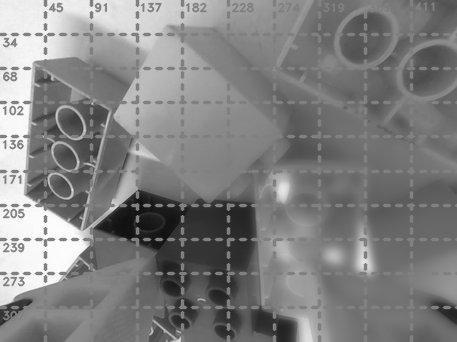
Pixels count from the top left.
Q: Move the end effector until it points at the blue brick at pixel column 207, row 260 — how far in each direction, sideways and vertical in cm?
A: left 0.8; up 0.6
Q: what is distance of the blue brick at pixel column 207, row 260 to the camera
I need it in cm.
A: 9.1
